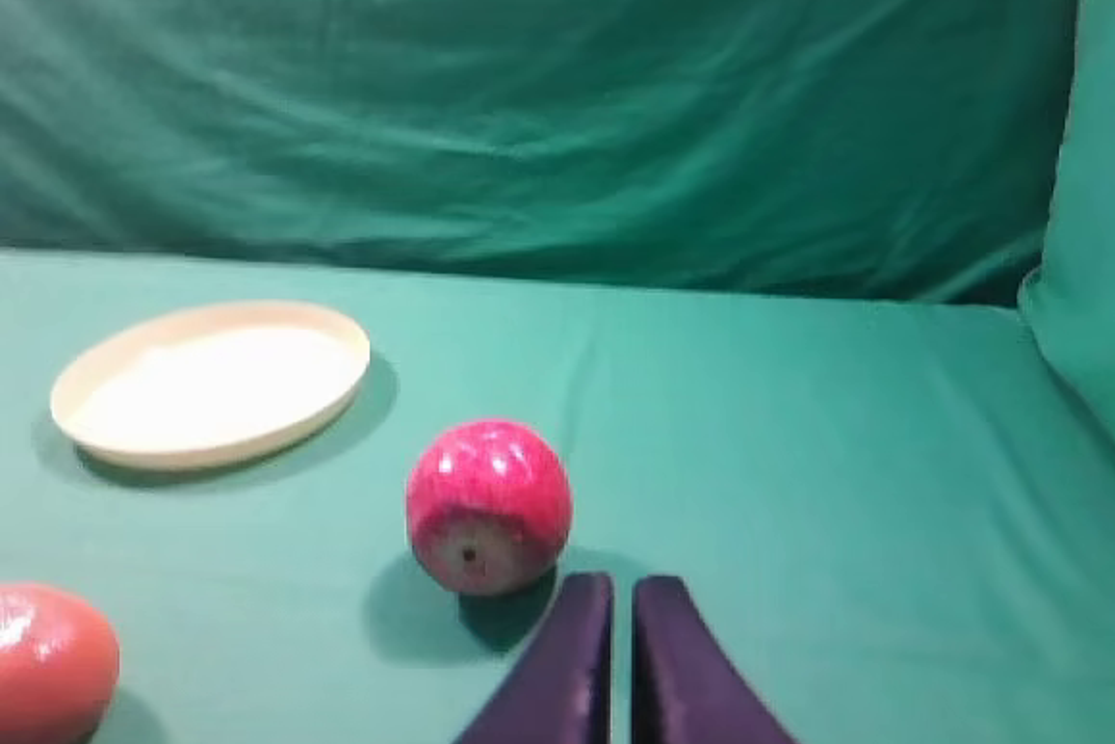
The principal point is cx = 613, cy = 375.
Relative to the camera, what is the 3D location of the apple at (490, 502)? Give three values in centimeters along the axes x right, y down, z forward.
(-5.4, 5.5, 41.2)
